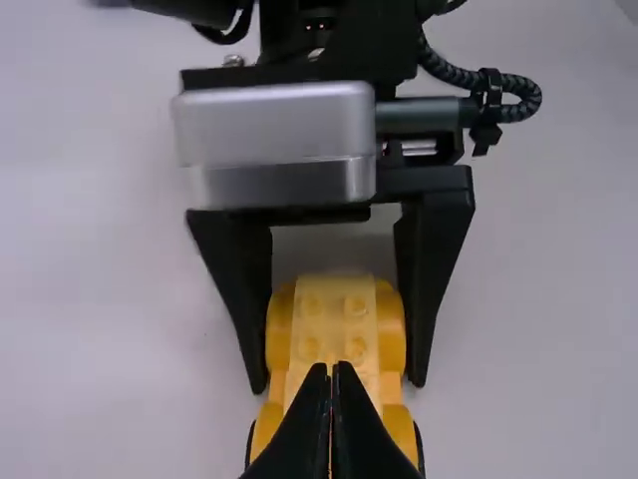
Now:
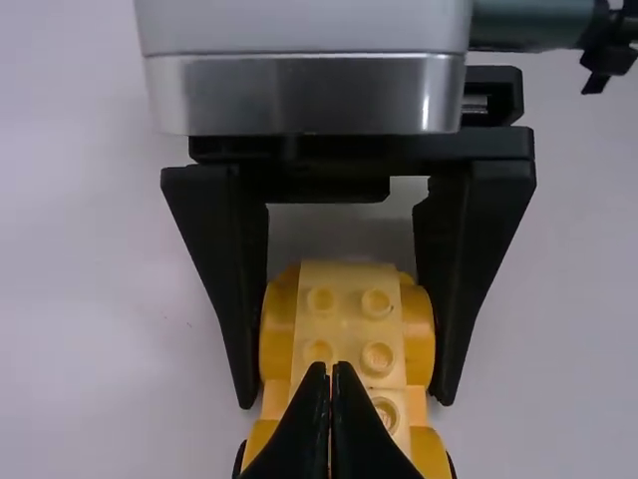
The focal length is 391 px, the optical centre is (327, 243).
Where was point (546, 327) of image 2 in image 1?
[507, 322]
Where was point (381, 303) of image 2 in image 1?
[359, 307]
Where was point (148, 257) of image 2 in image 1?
[176, 273]
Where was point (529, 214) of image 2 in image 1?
[497, 225]
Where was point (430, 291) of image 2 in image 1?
[402, 294]
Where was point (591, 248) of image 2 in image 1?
[550, 254]
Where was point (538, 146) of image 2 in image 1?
[508, 165]
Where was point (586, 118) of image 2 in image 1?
[553, 137]
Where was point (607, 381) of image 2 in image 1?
[556, 365]
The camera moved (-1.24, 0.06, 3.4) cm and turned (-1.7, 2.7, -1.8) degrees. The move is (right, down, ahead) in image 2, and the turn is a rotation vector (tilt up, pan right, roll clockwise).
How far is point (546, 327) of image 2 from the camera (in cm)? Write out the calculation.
In image 1: (507, 322)
Lens distortion: small
Corrected for the turn = (507, 322) rotated by (1.7, -2.7, 1.8) degrees = (482, 314)
Parallax in x = 482 − 546 = -64 px
Pixels from centre = 482 − 327 = 155 px
Depth = (focal length × move right − pixels from centre × move ahead) ÷ parallax = (391 × (-1.24) − 155 × 3.4) ÷ (-64) = (-484.84 − 527) ÷ (-64) = -1011.84 ÷ (-64) = 15.8 cm
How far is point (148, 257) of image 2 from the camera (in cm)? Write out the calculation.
In image 1: (176, 273)
Lens distortion: small
Corrected for the turn = (176, 273) rotated by (1.7, -2.7, 1.8) degrees = (154, 257)
Parallax in x = 154 − 148 = 6 px, too small to triangulate
Depth by eye ≈ 16.5 cm
